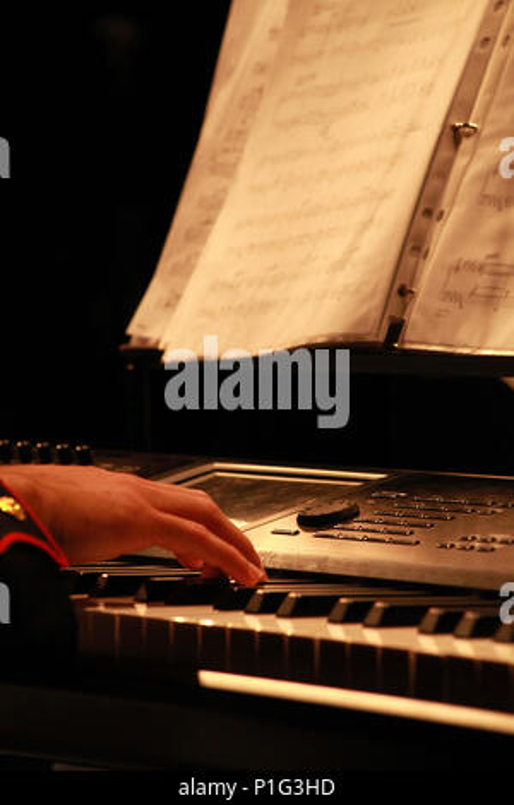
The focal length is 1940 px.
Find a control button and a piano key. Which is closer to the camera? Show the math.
Control button: at (328, 512), depth ≈ 127.9 cm
Piano key: at (326, 600), depth ≈ 113.6 cm
Comparison: 113.6 < 127.9
Answer: piano key
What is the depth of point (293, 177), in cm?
153.8
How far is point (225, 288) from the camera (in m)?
1.534
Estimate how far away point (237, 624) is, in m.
1.115
